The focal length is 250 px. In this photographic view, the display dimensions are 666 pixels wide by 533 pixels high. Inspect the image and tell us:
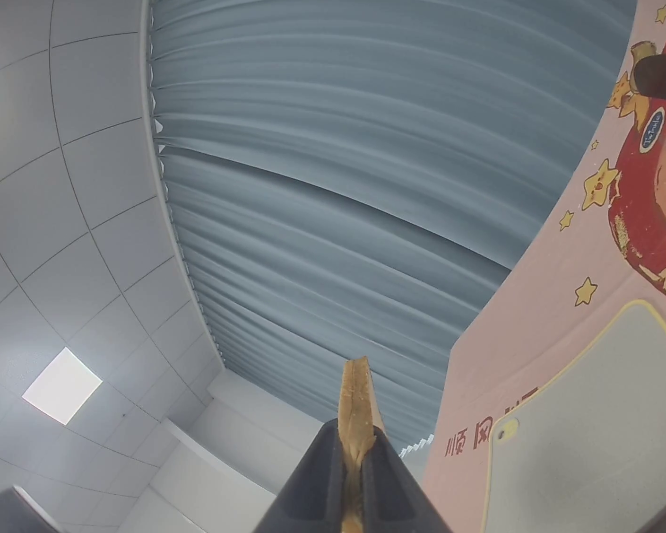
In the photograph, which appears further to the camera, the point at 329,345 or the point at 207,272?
the point at 207,272

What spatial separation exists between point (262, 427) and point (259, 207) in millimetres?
2937

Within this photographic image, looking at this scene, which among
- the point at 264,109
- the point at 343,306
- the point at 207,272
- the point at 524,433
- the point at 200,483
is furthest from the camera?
the point at 200,483

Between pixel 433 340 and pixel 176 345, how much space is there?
101.57 inches

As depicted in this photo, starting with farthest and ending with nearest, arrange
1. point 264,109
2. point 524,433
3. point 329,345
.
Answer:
point 329,345 → point 264,109 → point 524,433

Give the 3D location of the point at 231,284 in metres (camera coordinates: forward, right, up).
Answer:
(1.947, -0.833, -0.134)

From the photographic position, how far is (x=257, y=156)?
114.8 cm

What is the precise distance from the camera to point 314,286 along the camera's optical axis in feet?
4.88

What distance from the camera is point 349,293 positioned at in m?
1.41

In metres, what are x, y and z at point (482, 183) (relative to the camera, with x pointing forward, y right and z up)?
(0.778, 0.527, 0.314)

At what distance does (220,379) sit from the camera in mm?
3256

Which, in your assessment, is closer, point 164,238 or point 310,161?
point 310,161

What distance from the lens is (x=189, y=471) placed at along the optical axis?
2.39 metres

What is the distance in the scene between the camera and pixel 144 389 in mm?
2029

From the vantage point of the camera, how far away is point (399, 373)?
62.48 inches

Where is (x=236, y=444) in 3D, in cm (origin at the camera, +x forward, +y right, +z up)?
(277.0, -140.7, -241.9)

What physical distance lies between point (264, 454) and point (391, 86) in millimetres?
3881

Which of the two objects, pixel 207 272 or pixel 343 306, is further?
pixel 207 272

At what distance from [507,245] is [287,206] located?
1020 mm

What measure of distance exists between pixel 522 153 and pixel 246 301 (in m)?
2.00

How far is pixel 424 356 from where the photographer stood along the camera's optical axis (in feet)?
4.59

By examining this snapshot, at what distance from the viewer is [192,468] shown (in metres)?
2.42

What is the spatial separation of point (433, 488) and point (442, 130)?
99.8 cm
